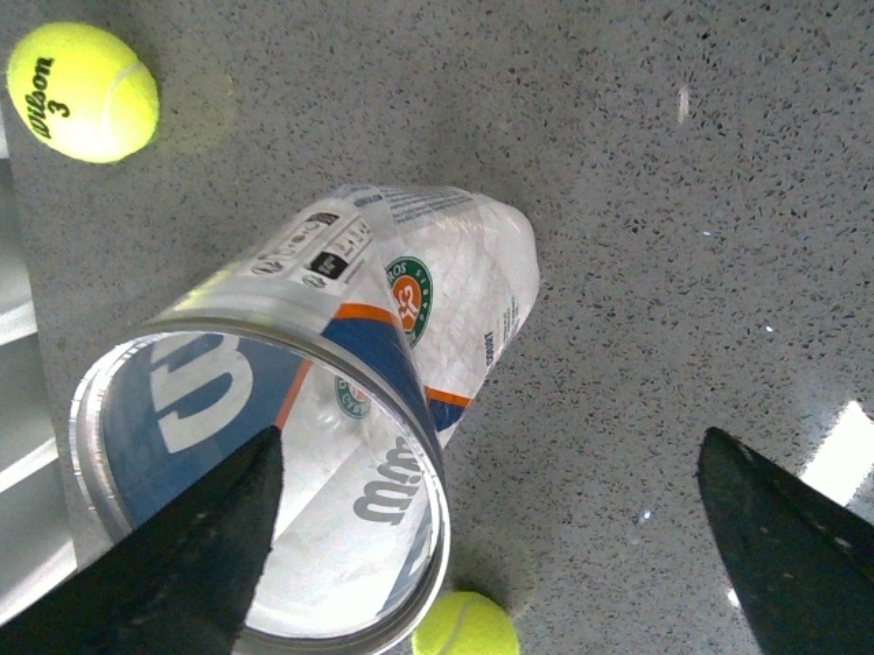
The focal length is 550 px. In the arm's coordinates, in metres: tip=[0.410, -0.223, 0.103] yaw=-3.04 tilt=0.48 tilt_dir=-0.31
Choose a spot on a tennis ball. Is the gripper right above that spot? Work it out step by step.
Tennis ball: pixel (83, 92)
Where the gripper would land: (620, 267)
Gap right in the picture ≈ -0.267 m
Gap up in the picture ≈ 0.074 m
Picture right, in the arm's axes = (cos(yaw), sin(yaw)) = (cos(-3.04), sin(-3.04)) = (-0.995, -0.101)
Picture up, in the arm's axes = (-sin(yaw), cos(yaw)) = (0.101, -0.995)
Move = gap right × picture right + gap up × picture up = -0.267 × (-0.995, -0.101) + 0.074 × (0.101, -0.995) = (0.273, -0.047) m
New position = tip + move = (0.410, -0.223) + (0.273, -0.047) = (0.683, -0.270) m
Length of the move = √(0.273² + (-0.047)²) = 0.277 m
Lined up (within 0.02 m)? 0.277 ≥ 0.02, so no
